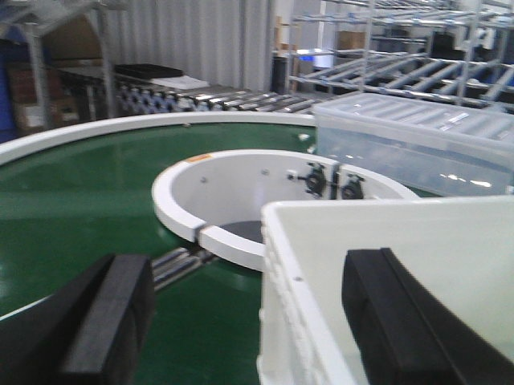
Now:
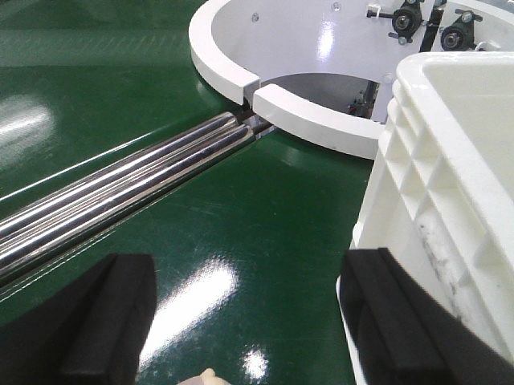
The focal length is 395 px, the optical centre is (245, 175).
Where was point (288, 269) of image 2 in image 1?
[224, 353]
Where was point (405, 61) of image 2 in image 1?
[268, 205]
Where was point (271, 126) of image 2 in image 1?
[216, 256]
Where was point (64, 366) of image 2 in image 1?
on the gripper
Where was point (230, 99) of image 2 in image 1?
[184, 238]
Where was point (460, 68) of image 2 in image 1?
[297, 208]
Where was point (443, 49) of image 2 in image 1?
[344, 201]
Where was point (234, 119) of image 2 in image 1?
[187, 252]
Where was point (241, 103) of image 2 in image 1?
[192, 240]
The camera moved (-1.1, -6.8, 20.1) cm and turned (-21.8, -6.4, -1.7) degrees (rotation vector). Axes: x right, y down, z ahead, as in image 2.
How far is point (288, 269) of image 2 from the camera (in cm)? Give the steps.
In image 1: (224, 353)
Lens distortion: small
Corrected for the turn = (224, 353) rotated by (21.8, 6.4, 1.7) degrees = (266, 192)
Parallax in y = 192 − 269 = -77 px
Pixels from centre = 192 − 175 = 17 px
Depth = (focal length × move down − pixels from centre × move ahead) ÷ parallax = (395 × (-6.8) − 17 × 20.1) ÷ (-77) = (-2686 − 341.7) ÷ (-77) = -3027.7 ÷ (-77) = 39.3 cm
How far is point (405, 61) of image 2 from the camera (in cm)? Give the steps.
In image 1: (268, 205)
Lens distortion: small
Corrected for the turn = (268, 205) rotated by (21.8, 6.4, 1.7) degrees = (317, 51)
Parallax in x = 317 − 405 = -88 px
Pixels from centre = 317 − 245 = 72 px
Depth = (focal length × move right − pixels from centre × move ahead) ÷ parallax = (395 × (-1.1) − 72 × 20.1) ÷ (-88) = (-434.5 − 1447.2) ÷ (-88) = -1881.7 ÷ (-88) = 21.4 cm
